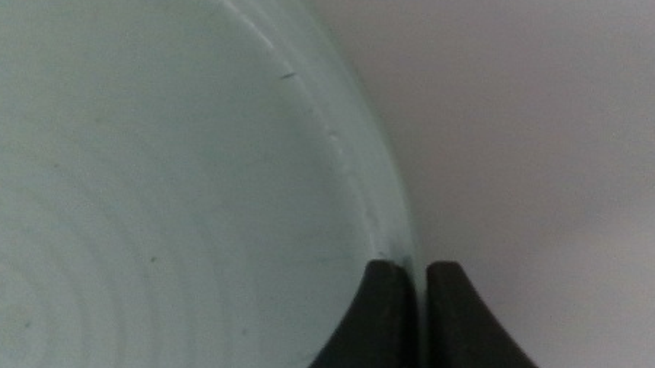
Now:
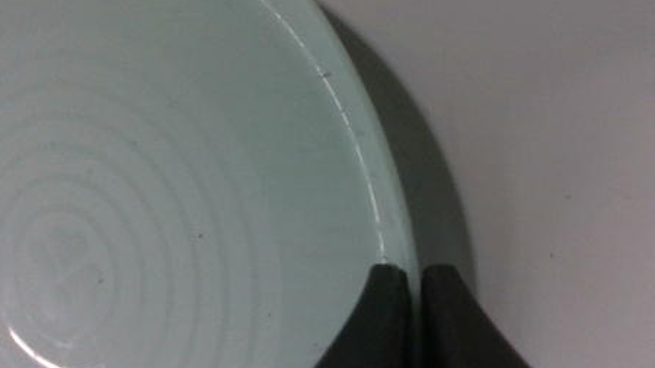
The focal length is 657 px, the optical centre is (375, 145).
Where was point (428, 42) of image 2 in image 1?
out of view
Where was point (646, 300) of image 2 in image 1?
out of view
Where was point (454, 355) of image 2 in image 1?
on the gripper
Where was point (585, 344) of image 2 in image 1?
out of view
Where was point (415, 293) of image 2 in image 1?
on the gripper
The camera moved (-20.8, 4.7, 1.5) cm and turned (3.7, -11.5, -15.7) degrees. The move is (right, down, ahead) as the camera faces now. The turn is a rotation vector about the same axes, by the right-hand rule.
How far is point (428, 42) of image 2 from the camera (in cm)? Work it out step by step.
Match in image 1: out of view, so can't triangulate
Depth: about 18.5 cm
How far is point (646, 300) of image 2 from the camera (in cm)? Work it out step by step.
Match in image 1: out of view, so can't triangulate
Depth: about 17.2 cm
